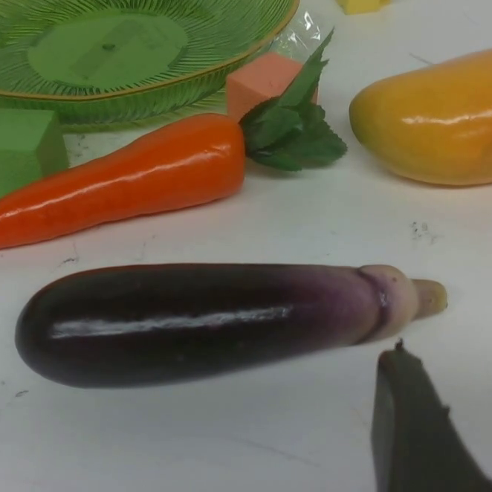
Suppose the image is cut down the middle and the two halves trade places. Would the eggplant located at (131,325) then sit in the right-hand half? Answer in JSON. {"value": "yes"}
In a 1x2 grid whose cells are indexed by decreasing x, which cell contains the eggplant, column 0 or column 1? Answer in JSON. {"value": "column 1"}
